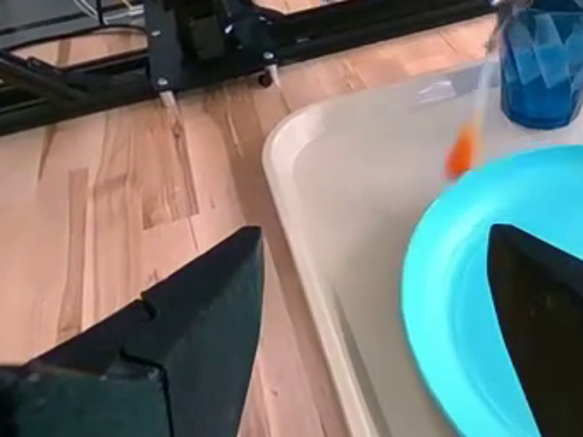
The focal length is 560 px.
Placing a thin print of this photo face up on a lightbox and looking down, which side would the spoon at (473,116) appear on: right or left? right
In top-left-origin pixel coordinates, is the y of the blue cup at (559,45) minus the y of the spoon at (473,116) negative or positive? negative
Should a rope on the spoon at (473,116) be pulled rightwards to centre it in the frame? no
